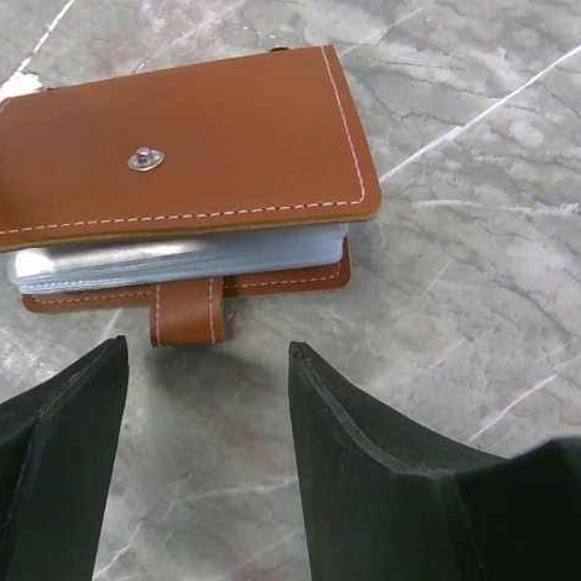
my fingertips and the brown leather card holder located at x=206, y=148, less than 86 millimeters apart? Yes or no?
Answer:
Yes.
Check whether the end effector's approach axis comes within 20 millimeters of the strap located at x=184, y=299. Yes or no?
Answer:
Yes.
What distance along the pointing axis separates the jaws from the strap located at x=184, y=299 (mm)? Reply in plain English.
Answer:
The axial distance from the jaws to the strap located at x=184, y=299 is 14 millimeters.
